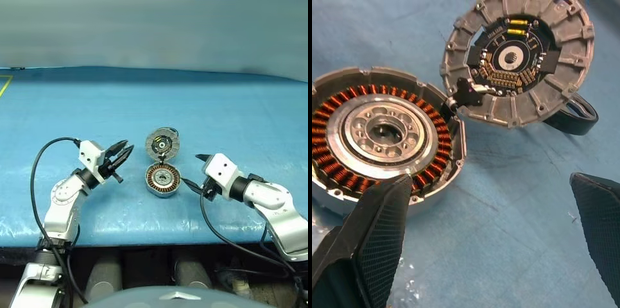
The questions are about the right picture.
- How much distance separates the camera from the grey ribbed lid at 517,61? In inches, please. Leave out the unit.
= 6.2
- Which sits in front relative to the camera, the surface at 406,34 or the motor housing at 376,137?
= motor housing at 376,137
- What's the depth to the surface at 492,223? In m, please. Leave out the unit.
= 0.168
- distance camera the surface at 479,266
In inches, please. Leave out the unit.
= 5.9
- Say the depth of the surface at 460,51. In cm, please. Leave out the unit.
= 16.9
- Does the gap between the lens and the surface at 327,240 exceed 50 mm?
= Yes
